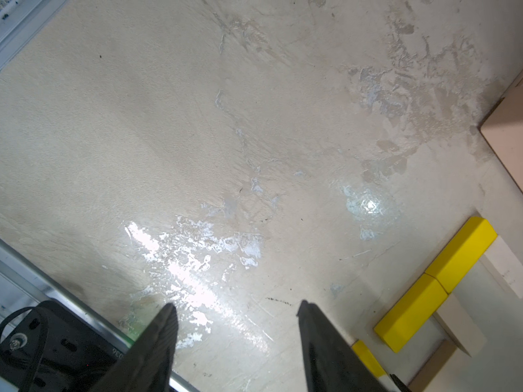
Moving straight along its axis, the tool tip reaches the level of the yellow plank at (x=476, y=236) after 147 mm.
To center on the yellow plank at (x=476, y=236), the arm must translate right.
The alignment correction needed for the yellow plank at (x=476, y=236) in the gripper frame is 273 mm right and 73 mm down.
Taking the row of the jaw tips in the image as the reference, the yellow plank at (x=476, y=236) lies above it.
